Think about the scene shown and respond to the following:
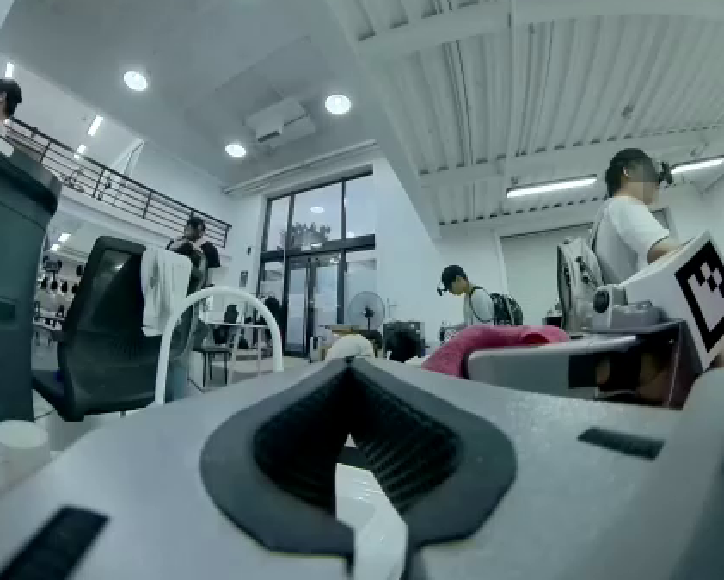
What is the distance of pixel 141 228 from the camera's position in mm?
4232

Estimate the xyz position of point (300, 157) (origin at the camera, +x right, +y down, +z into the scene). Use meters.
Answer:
(-1.376, -2.935, 5.191)

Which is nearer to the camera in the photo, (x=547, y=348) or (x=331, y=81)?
(x=547, y=348)

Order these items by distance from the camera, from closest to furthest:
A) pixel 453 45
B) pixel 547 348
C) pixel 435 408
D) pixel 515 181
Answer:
pixel 435 408 < pixel 547 348 < pixel 453 45 < pixel 515 181

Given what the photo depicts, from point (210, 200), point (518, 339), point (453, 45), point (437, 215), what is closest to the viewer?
point (518, 339)

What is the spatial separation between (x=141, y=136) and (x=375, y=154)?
5293 millimetres

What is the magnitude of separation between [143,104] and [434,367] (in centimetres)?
650.2

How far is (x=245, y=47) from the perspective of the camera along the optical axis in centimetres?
274.2

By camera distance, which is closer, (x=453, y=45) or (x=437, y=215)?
(x=453, y=45)

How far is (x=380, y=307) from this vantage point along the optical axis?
469.5 cm

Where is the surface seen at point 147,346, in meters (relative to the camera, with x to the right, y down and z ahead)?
(-0.824, 0.261, 0.846)

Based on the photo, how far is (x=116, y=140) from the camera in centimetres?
350.5

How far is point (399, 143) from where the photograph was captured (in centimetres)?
220.2

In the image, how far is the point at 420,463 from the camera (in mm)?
80

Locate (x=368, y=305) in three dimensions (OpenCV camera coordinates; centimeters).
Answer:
(12.5, 28.2, 476.3)

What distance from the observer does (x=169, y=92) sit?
10.713 ft

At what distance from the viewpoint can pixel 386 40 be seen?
1.251m

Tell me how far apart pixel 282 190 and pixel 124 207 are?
3673 millimetres

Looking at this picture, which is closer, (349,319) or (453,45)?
(453,45)

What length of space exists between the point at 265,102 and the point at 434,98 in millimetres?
3734

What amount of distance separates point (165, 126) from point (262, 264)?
3.948 m

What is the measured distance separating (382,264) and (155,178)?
5381 millimetres

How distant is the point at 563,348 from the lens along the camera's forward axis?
129mm
